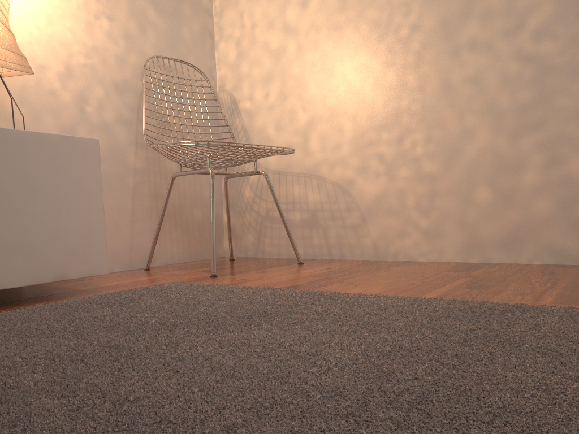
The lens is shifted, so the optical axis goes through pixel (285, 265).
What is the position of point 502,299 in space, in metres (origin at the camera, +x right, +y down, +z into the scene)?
(0.49, 0.08, 1.12)

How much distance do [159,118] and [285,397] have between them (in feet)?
6.35

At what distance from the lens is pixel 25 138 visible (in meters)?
1.25

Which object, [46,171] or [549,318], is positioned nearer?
[549,318]

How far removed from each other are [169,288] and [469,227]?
1155mm

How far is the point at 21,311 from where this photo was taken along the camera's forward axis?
1.07 meters

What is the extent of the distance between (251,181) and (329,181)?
0.44 m

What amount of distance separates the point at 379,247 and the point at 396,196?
0.22 metres

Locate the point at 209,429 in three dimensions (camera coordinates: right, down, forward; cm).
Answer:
(-7, 14, 44)

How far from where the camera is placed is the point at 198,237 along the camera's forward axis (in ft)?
7.90

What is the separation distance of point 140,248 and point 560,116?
1659 millimetres

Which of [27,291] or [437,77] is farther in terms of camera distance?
[437,77]

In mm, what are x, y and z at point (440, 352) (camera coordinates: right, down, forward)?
(203, 114, 654)

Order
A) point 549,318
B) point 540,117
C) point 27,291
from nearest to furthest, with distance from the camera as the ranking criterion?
point 549,318
point 27,291
point 540,117

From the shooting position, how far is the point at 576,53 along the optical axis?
1.63 meters

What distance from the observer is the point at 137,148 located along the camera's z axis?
2095mm

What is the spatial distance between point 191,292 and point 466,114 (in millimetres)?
1247

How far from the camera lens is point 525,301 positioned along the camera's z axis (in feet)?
3.57

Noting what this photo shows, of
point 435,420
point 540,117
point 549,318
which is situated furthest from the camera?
point 540,117

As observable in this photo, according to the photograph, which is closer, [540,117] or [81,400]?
[81,400]

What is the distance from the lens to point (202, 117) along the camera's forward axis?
7.28 ft

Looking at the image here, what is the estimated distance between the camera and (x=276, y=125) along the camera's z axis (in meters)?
2.31

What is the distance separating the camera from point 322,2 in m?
2.12
